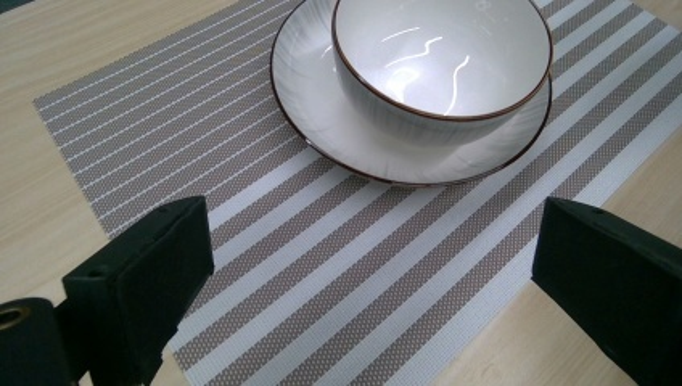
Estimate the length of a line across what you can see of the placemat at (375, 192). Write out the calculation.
Real size ≈ 33.8 cm
Edges: (84, 192), (612, 192)
Size in pixels = 612 - 84 = 528 px
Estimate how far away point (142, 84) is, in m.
0.254
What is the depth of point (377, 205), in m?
0.218
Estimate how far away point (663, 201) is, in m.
0.226
